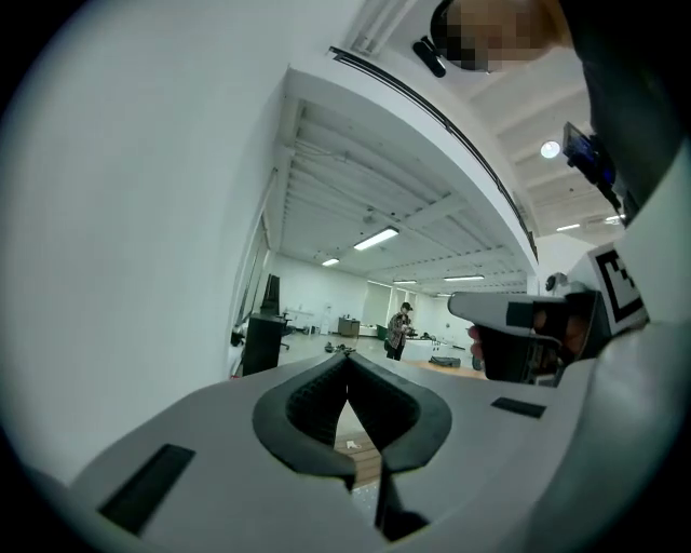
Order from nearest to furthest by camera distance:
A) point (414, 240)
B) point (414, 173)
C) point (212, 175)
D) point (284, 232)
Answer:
point (212, 175) < point (414, 173) < point (414, 240) < point (284, 232)

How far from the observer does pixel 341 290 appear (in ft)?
17.630

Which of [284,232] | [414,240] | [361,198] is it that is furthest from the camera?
[284,232]

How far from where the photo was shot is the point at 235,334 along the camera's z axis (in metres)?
2.310

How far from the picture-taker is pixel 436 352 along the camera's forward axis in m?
4.395

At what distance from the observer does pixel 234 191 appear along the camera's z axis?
0.806 meters

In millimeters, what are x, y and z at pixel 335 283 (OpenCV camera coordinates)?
(-299, 270, 5342)

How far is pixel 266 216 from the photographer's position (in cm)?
258.8

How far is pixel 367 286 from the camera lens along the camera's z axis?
18.020ft

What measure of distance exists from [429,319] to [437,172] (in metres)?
5.762

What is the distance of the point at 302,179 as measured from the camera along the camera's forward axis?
6.616 ft

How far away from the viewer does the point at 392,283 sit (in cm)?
549.5

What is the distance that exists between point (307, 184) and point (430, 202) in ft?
5.633

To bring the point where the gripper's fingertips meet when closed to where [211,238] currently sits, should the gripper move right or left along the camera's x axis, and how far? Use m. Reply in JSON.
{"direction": "left", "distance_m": 0.692}

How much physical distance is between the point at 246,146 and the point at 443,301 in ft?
23.370

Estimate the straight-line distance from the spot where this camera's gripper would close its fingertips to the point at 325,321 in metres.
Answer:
5.235

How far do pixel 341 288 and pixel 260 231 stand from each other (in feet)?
10.455

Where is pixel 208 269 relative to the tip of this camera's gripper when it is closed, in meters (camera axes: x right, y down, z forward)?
(-0.761, -0.086, 0.650)

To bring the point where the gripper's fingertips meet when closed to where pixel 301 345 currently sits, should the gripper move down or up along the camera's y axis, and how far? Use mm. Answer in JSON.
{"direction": "down", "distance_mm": 1892}

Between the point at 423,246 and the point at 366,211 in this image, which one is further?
the point at 423,246

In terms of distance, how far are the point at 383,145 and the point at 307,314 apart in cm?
473.7

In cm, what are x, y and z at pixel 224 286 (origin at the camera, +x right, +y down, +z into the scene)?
(-92.0, 8.8, 108.8)

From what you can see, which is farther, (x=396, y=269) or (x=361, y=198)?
(x=396, y=269)

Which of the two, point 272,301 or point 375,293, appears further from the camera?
point 375,293

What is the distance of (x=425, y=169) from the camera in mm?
1476

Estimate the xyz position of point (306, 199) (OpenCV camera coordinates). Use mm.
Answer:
(-619, -1234, 2475)

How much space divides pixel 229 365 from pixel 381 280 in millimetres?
4746
